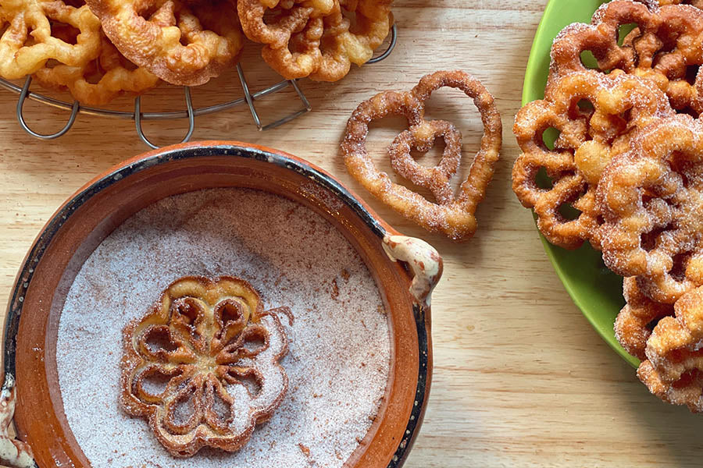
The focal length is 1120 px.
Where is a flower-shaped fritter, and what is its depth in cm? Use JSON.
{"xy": [204, 364], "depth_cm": 52.4}
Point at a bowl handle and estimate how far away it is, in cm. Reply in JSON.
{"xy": [416, 264], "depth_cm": 46.3}
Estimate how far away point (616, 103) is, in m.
0.482
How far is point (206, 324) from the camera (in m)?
0.525
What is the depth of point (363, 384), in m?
0.520
